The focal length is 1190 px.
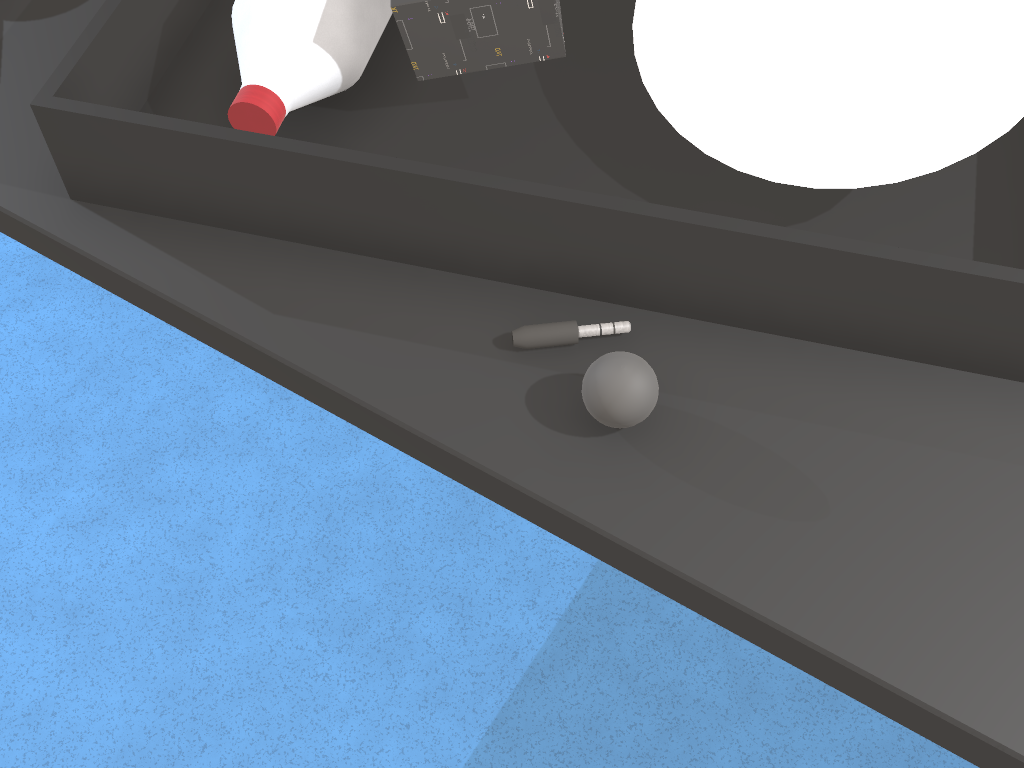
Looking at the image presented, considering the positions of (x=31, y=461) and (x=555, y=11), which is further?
(x=31, y=461)

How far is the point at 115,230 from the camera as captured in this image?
0.714 m

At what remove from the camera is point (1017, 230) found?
706 millimetres

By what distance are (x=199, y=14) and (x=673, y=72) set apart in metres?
0.340

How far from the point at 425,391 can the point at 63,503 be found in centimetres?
84.7

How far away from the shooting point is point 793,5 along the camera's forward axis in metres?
0.720

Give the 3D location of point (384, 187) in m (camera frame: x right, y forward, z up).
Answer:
(-0.069, 0.650, 0.107)

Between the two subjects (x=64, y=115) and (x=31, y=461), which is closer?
(x=64, y=115)

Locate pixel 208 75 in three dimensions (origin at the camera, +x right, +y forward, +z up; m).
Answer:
(-0.201, 0.792, 0.205)

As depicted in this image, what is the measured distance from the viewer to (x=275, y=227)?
701 millimetres

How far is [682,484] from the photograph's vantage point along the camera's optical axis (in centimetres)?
60.9

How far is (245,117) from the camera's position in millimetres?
698

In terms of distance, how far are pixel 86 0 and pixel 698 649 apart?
836 millimetres

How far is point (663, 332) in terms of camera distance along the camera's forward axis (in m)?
0.667

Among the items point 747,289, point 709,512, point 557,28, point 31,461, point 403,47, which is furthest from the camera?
point 31,461

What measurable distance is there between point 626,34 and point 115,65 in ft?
1.097

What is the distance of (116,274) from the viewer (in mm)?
698
